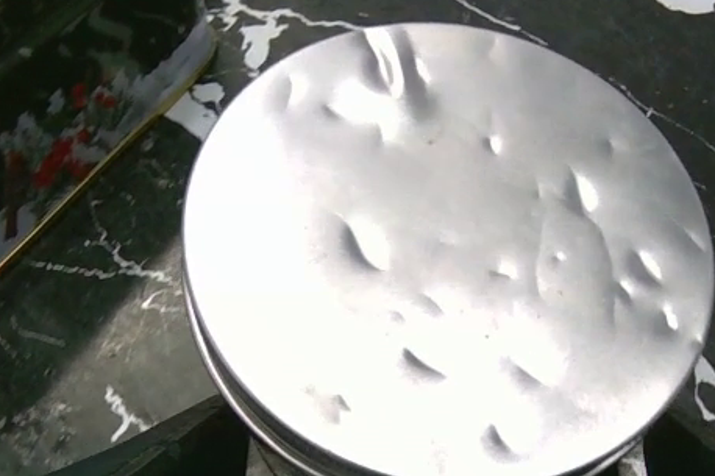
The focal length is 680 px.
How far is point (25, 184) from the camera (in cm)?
15.0
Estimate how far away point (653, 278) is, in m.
0.102
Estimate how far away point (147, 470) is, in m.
0.102
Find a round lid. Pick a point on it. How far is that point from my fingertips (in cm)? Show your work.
Where the fingertips would meet: pixel (443, 416), depth ≈ 14.9 cm
Round lid: pixel (450, 267), depth ≈ 9.8 cm
Forward = object depth − fingertip depth = 9.8 − 14.9 = -5.1 cm
Right of the fingertips ≈ 0.2 cm
Down from the fingertips ≈ -2.8 cm
Distance = √(forward² + right² + down²) = √((-5.1)² + 0.2² + (-2.8)²) = 5.8 cm
